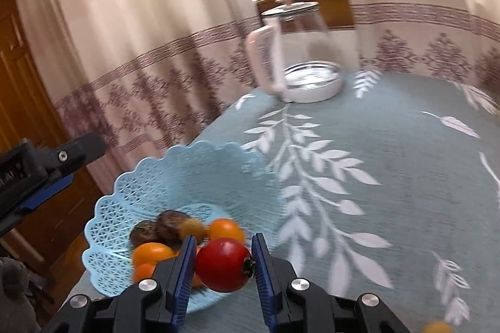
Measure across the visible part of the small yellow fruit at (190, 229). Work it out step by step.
Actual size ≈ 2.6 cm
Opposite edges: (179, 227), (204, 232)
Size in pixels = √((204 − 179)² + (232 − 227)²) = 25 px
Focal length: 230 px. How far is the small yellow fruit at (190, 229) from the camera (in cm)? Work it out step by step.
Distance = focal length × actual size / size in pixels = 230 × 2.6 / 25 = 23.9 cm
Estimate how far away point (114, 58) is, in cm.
85.7
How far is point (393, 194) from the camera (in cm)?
20.9
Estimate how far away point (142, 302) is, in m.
0.067
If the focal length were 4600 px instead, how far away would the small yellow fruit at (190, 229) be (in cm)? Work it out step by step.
Distance = focal length × actual size / size in pixels = 4600 × 2.6 / 25 = 478.4 cm
